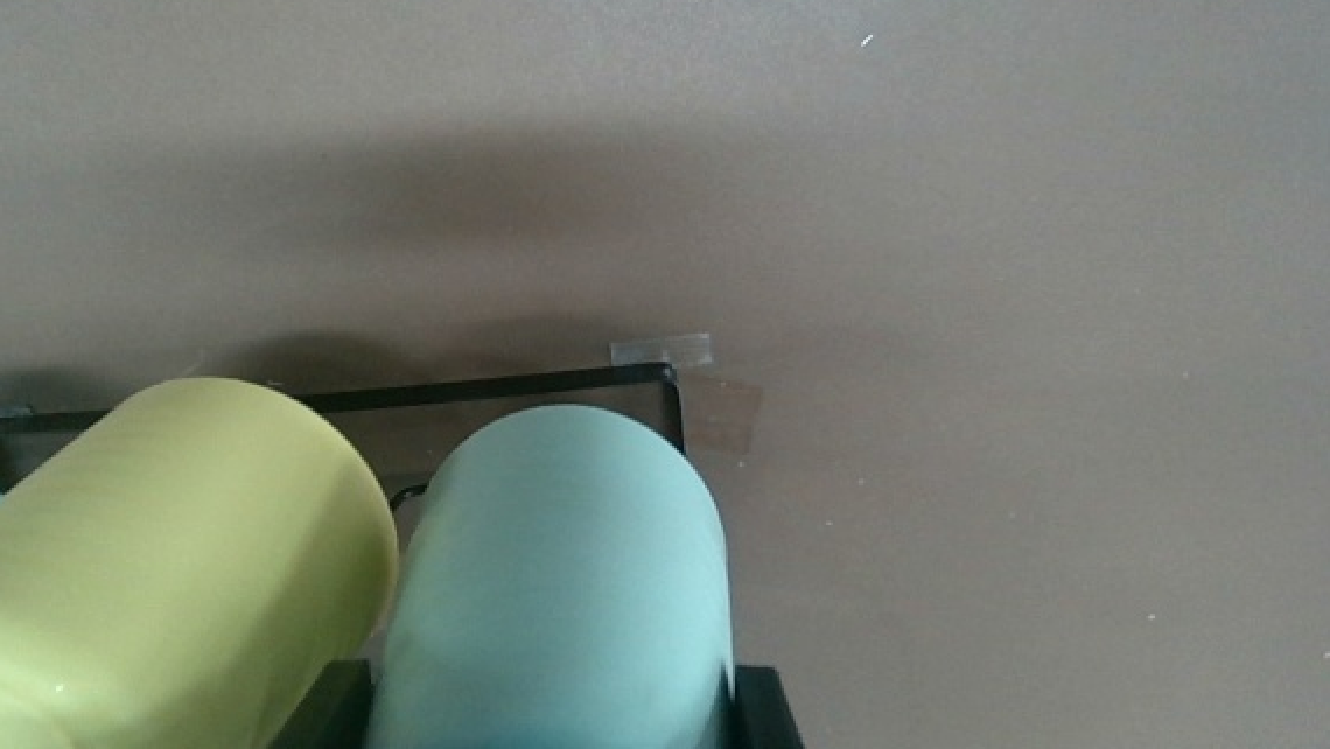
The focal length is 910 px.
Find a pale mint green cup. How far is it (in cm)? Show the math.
Position in the image: (542, 633)
Edges: (379, 670), (733, 670)
Apparent span = 733 − 379 = 354 px
Physical span ≈ 5.8 cm
Distance from the camera = focal length × physical span / apparent span = 910 × 5.8 / 354 = 14.9 cm
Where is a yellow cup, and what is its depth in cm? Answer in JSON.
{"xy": [145, 586], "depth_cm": 13.8}
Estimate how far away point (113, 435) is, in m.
0.171
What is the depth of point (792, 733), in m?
0.130
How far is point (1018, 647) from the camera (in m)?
0.314
